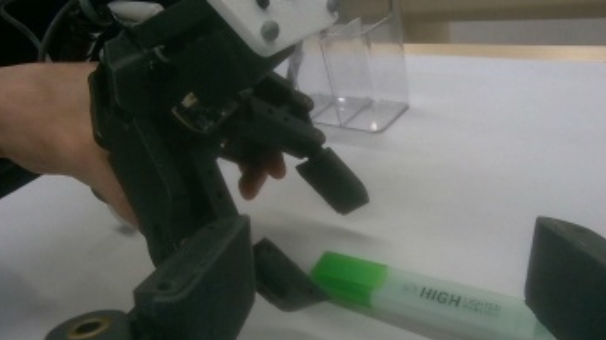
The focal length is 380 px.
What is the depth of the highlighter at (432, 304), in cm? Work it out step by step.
Real size ~ 2.3 cm
Opposite edges: (426, 327), (440, 281)
Size in the image = sqrt((440 - 426)**2 + (327 - 281)**2) = 48 px
Depth = focal length * real size / size in the image = 380 * 2.3 / 48 = 18.2 cm
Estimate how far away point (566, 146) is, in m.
0.275
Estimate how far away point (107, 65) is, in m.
0.133
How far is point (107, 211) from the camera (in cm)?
32.4
